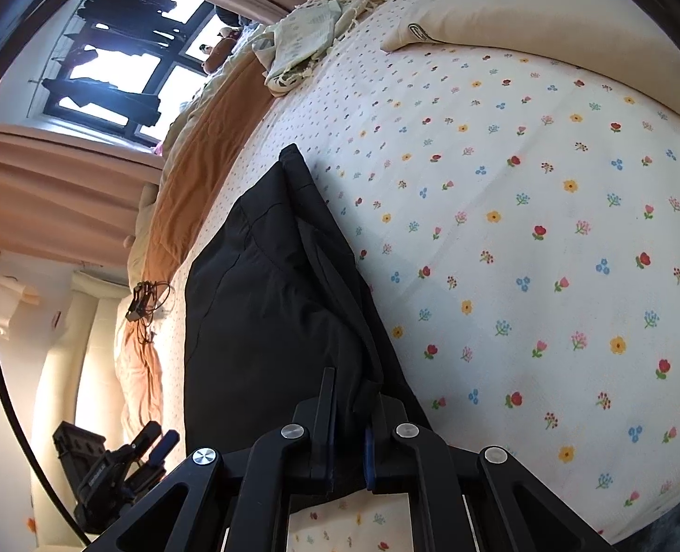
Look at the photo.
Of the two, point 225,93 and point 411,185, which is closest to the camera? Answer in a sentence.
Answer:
Point 411,185 sits closer.
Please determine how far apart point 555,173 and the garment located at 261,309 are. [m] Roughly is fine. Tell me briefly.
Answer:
Looks like 0.21 m.
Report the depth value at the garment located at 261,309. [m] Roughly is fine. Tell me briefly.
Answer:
Roughly 0.21 m.
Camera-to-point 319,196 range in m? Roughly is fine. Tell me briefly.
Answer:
Around 0.24 m.
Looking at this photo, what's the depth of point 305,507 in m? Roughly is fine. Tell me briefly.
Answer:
0.16 m, roughly.
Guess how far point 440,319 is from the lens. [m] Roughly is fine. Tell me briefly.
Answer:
Close to 0.15 m.
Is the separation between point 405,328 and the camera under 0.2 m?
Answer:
yes
